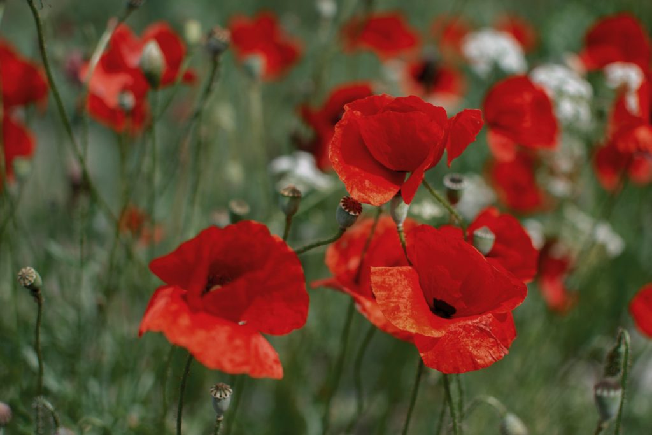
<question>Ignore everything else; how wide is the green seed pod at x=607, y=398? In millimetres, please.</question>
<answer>11 mm</answer>
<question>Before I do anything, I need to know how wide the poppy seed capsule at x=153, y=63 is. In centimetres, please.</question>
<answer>1.1 cm</answer>
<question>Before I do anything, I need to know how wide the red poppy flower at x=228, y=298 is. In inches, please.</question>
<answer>2.3 in</answer>
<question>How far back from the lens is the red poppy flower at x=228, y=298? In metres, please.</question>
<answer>0.338 m</answer>
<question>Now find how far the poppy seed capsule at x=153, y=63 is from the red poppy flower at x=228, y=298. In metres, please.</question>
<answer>0.132 m</answer>
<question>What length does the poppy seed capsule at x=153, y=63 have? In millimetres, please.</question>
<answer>21 mm</answer>
